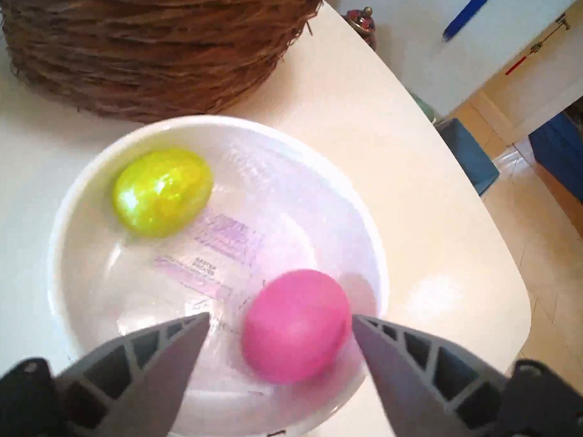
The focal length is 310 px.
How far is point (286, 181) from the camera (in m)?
0.165
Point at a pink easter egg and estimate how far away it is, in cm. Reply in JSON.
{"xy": [295, 326], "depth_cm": 11.7}
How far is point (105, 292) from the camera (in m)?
0.129
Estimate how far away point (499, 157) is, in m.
2.102
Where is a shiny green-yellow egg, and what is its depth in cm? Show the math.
Pixel: (163, 191)
Opposite edges: (122, 225), (202, 157)
Span in pixels = √((202 − 122)² + (225 − 157)²) = 105 px
True span ≈ 4.4 cm
Depth = focal length × true span / span in pixels = 310 × 4.4 / 105 = 13.0 cm
